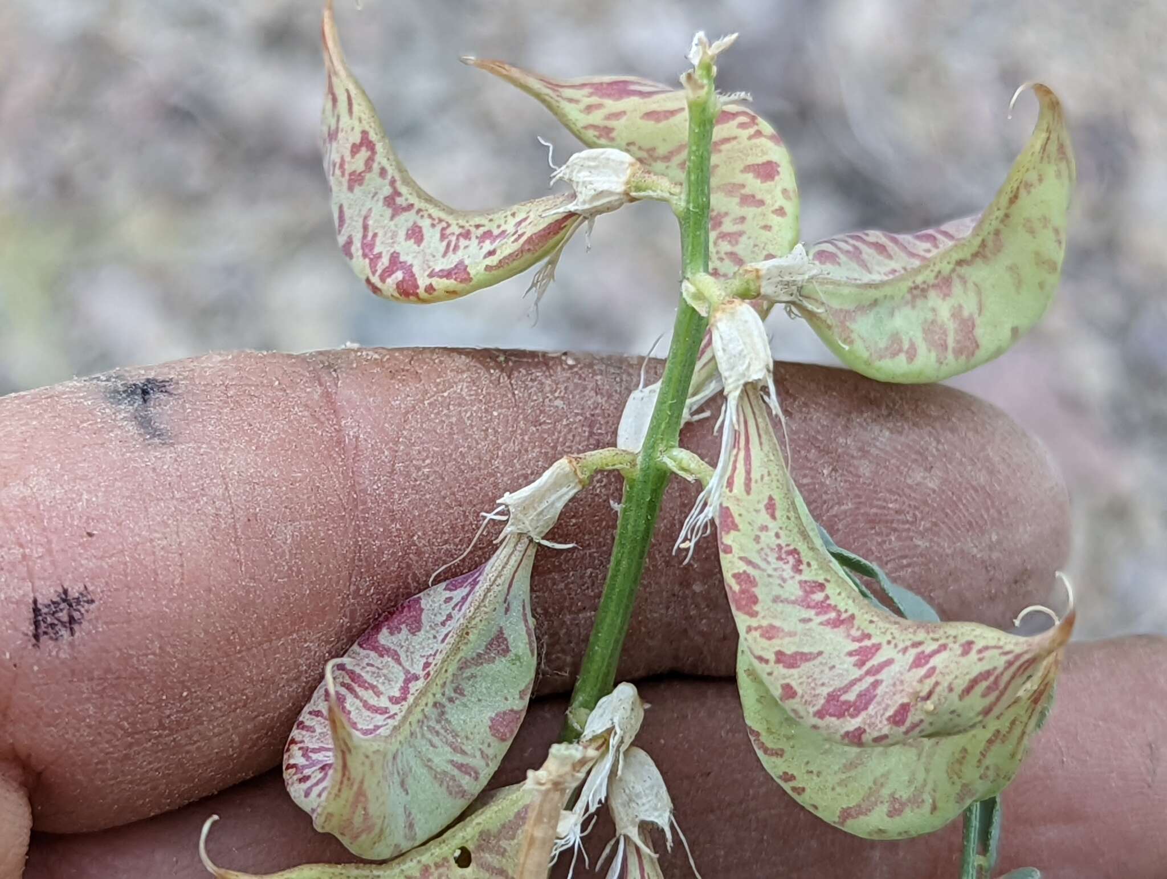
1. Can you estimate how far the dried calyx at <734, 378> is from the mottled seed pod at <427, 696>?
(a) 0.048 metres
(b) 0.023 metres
(b) 0.023 metres
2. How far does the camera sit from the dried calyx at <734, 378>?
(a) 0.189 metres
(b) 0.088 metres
(b) 0.088 metres
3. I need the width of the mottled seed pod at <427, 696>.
0.009 metres
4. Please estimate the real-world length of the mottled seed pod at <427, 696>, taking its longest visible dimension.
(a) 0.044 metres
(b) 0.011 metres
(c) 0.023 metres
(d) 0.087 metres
(c) 0.023 metres
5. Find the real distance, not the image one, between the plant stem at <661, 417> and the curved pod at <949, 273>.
0.023 metres
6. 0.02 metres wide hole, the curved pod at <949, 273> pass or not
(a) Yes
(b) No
(a) Yes
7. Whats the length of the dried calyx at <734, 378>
0.012 metres
